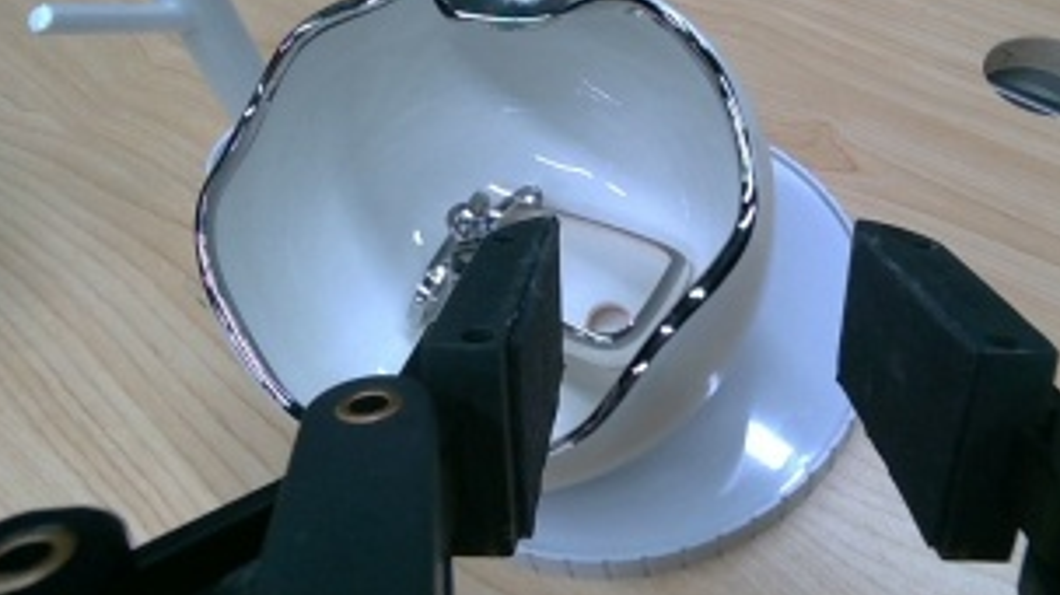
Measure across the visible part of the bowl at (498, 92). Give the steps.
Real size ≈ 13.5 cm
Edges: (235, 128), (761, 284)
Apparent size = √((761 − 235)² + (284 − 128)²) = 549 px
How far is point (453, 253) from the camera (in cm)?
22.5
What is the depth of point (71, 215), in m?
0.297
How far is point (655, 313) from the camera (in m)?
0.209
